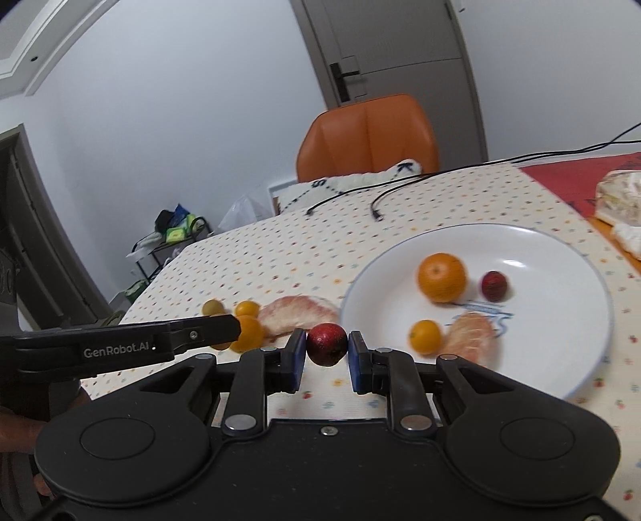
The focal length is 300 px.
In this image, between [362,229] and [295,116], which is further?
[295,116]

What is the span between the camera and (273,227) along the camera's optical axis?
547 millimetres

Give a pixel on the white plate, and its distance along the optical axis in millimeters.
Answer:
[577,260], 180 millimeters

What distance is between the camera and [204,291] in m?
0.415

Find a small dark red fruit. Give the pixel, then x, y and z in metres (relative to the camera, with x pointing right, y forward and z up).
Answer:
(327,344), at (-0.001, 0.130, -0.035)

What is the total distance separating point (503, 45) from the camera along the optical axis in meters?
0.880

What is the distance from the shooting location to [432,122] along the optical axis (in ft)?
4.979

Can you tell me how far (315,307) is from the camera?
0.909 feet

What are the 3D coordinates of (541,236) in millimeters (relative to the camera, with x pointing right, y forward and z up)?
(190, 218, 26)

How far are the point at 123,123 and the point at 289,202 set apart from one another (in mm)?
1672

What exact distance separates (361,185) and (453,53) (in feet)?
4.004

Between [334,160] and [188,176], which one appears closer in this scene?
[334,160]

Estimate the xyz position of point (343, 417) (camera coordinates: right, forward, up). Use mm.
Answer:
(10, 188, -105)

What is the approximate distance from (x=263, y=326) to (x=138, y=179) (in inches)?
83.29

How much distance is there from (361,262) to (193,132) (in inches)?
69.74

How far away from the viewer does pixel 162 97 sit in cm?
149.2

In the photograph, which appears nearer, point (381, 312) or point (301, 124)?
point (381, 312)

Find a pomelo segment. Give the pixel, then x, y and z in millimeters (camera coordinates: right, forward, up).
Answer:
(471, 334), at (95, 181, -46)

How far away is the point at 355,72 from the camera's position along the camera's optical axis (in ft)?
4.602

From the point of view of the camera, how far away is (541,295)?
20.1 centimetres
